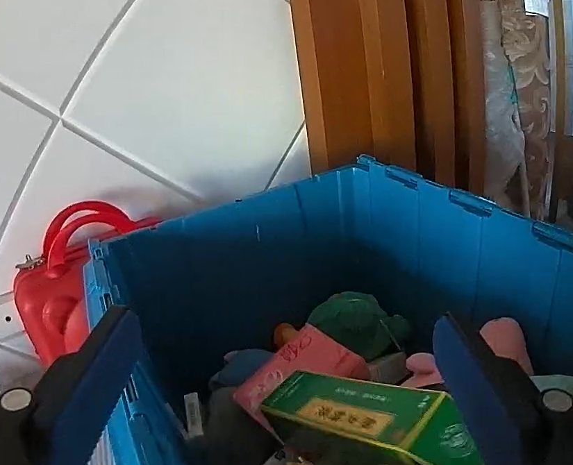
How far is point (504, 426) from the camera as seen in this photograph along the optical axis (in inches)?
2.89

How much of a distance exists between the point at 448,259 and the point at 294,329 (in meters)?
0.237

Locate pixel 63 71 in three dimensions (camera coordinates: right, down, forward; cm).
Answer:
(-35.3, -24.8, 57.4)

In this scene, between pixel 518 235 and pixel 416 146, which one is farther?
pixel 416 146

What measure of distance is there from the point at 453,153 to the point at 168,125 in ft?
2.069

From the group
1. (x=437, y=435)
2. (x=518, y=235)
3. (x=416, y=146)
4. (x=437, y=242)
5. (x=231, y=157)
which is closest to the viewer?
(x=437, y=435)

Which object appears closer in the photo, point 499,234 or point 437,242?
point 499,234

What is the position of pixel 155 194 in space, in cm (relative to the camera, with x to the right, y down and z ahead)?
(-23.2, -6.5, 72.9)

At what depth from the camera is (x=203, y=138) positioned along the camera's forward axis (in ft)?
2.450

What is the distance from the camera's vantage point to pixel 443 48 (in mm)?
797

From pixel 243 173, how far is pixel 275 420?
565 millimetres

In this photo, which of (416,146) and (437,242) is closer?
(437,242)

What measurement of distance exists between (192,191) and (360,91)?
0.368 metres

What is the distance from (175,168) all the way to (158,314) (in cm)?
29.9

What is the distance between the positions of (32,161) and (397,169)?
55.6 centimetres

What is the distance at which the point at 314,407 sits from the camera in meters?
0.297

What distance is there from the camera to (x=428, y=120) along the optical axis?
0.849m

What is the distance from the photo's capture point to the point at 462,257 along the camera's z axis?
0.463 meters

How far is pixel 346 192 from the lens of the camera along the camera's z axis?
0.619 metres

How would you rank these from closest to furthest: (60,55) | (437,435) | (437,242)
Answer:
(437,435) < (437,242) < (60,55)

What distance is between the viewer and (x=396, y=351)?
0.560m

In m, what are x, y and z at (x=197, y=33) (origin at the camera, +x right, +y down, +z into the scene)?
(-0.155, -0.343, 0.673)

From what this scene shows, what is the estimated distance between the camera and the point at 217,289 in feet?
1.858
